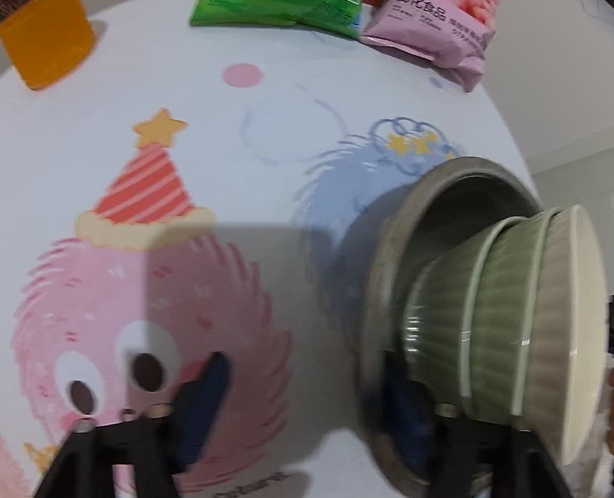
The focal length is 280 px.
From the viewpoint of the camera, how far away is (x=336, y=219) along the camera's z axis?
148 mm

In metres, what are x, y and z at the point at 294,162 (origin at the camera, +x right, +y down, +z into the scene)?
(-0.007, -0.047, 0.147)

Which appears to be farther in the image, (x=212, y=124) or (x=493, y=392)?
(x=212, y=124)

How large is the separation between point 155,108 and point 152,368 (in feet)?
0.466

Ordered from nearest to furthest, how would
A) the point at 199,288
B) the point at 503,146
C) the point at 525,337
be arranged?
the point at 525,337 < the point at 199,288 < the point at 503,146

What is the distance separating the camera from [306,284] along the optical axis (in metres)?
0.138

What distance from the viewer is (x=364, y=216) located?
154 millimetres

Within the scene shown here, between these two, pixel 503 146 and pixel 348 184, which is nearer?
pixel 348 184

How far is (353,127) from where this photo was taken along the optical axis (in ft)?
0.535

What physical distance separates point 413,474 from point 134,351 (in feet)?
0.453

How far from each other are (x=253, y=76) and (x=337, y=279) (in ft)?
0.449

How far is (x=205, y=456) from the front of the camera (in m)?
0.106

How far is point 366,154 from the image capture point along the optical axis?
162 mm

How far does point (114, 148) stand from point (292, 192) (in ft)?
0.345

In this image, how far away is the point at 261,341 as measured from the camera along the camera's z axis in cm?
12.6

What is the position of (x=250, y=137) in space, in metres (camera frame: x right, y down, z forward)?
(-0.030, -0.062, 0.143)

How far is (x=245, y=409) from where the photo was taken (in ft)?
0.385

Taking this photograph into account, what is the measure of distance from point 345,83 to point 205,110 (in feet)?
0.315

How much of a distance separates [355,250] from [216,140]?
97 millimetres

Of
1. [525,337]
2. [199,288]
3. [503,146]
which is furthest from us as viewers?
[503,146]

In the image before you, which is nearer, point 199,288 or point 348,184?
point 199,288

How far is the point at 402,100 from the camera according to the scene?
183mm

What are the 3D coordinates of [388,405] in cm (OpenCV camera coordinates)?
(2.8, 5.2, 8.0)
